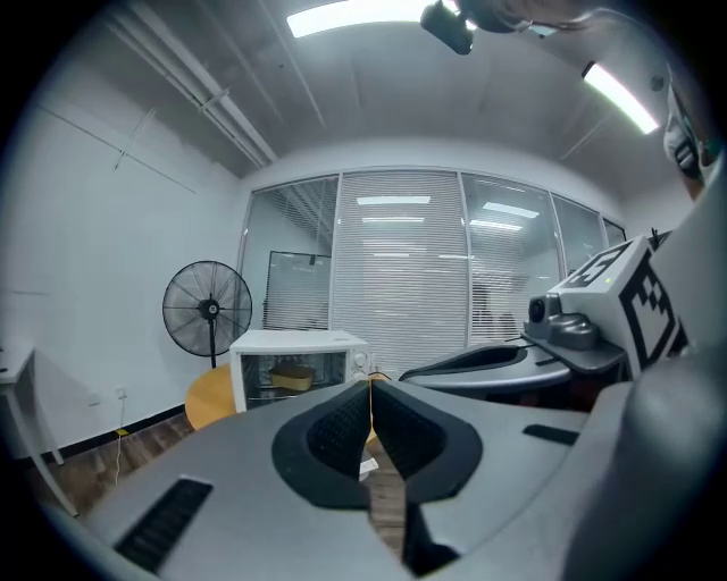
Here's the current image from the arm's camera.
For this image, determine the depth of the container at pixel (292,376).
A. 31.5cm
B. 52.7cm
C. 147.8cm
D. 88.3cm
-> B.
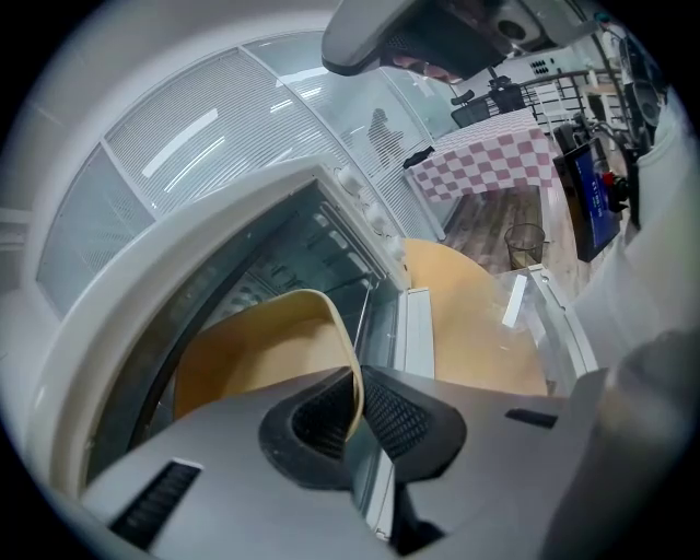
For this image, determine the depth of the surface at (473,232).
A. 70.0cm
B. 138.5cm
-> B.
